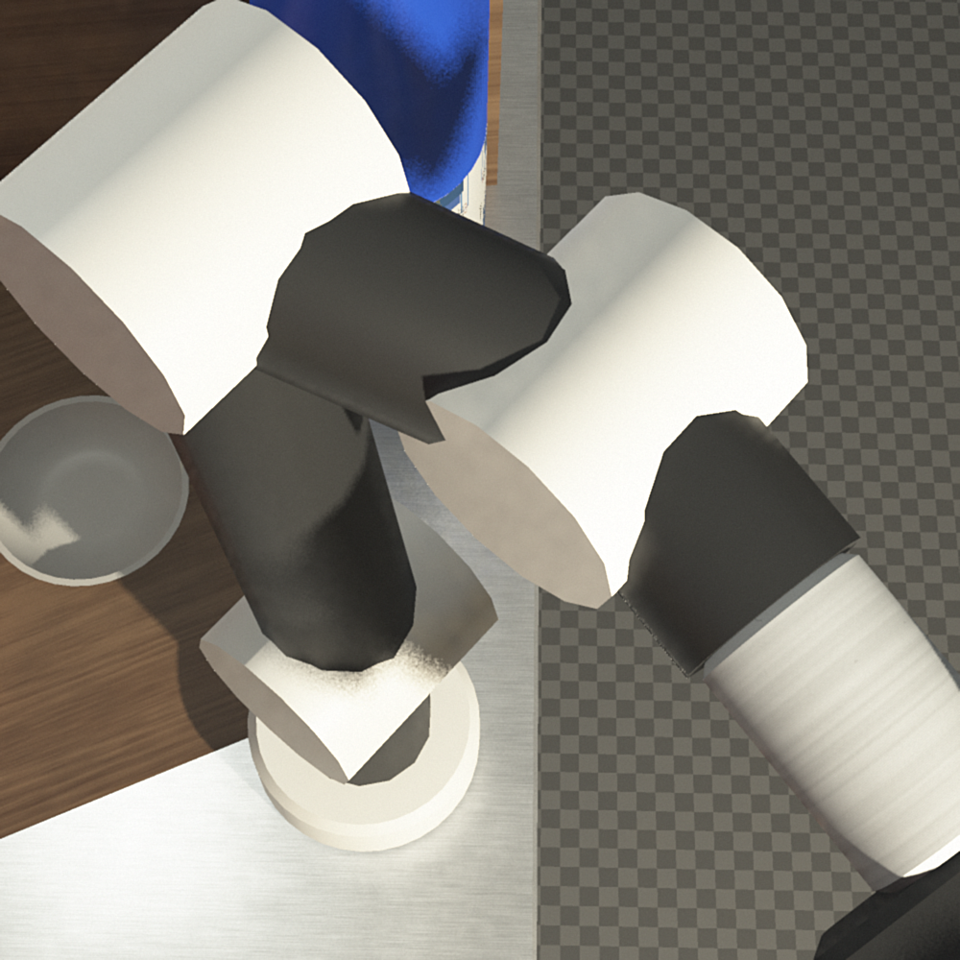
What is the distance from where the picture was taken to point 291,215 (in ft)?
1.491

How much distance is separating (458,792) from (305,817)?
6.5 cm

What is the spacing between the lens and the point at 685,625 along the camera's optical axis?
1.553ft

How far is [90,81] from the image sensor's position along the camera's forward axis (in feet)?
2.706

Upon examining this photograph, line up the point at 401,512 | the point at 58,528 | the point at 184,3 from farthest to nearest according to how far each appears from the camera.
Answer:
the point at 58,528, the point at 184,3, the point at 401,512

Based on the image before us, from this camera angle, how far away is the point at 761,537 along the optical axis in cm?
46.7

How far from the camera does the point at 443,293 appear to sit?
1.527ft

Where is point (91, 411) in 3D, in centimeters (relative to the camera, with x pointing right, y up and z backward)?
(-17.7, 3.1, -87.7)

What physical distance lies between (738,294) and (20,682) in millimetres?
470

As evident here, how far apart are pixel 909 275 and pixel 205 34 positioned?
139.9 cm

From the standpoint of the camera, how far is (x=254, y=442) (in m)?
0.523

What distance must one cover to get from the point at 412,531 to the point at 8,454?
26.8cm

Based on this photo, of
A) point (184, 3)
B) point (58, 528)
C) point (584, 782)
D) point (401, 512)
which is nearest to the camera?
point (401, 512)

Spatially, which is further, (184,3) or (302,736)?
(184,3)

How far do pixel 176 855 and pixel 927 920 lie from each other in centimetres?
43.1

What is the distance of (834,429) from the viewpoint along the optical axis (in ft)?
5.635

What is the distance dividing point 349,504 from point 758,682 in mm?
156

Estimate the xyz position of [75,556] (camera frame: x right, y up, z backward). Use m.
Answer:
(-0.181, -0.034, -0.862)

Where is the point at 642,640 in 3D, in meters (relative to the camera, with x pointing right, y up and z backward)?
(0.138, -0.137, -1.637)

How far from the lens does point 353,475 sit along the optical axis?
56.7cm

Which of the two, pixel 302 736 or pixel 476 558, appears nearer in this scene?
pixel 302 736

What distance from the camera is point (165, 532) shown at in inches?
33.53

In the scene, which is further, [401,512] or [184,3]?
[184,3]
